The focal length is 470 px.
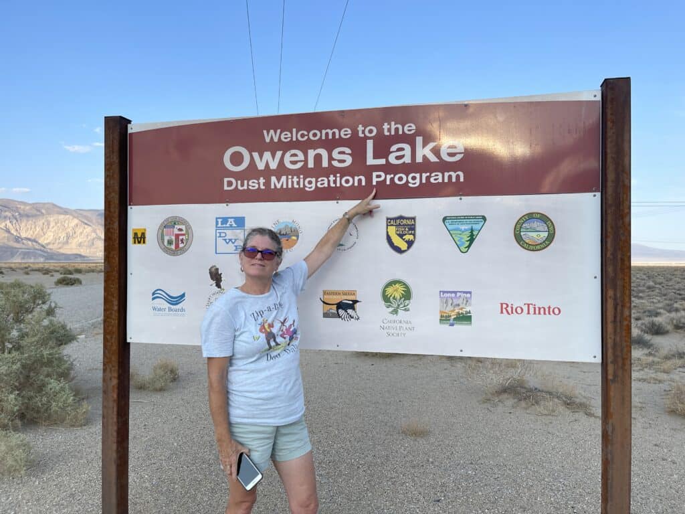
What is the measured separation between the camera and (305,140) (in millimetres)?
2727

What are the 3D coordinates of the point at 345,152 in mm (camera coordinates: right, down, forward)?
(17, -593, 2670)

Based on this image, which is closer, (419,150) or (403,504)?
(419,150)

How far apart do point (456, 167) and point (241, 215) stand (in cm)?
128

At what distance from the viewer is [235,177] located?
283cm

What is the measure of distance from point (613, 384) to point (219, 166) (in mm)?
2419

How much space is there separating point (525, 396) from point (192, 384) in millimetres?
4967

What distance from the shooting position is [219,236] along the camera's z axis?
285cm

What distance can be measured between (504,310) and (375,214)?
865 mm

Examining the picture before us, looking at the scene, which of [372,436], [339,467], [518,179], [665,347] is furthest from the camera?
[665,347]

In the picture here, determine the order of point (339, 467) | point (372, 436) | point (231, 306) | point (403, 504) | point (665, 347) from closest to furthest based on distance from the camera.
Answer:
point (231, 306), point (403, 504), point (339, 467), point (372, 436), point (665, 347)

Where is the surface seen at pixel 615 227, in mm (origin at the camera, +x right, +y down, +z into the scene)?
(1303, -139, 2234)

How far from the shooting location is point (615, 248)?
7.29 feet

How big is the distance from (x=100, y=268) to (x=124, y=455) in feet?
270

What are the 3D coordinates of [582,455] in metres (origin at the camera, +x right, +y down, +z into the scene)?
(2.36, 1.95, 4.61)

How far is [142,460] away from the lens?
14.6ft

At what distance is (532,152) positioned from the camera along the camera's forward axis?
243cm

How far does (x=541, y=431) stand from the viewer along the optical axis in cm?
532

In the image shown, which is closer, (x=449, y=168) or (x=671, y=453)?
(x=449, y=168)

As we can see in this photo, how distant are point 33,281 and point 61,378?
3394cm

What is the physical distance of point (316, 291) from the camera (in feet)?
8.96

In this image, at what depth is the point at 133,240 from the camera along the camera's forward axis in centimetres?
295

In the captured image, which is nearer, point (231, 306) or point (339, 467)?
point (231, 306)
